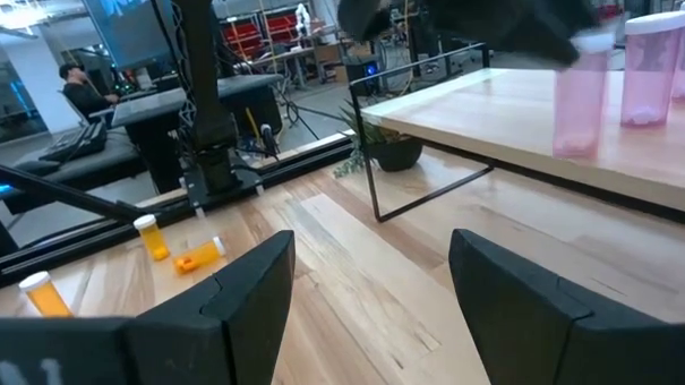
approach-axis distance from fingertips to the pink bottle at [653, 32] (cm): 12
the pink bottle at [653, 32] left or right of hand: right
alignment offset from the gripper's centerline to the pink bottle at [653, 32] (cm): 16 to the right and 6 up
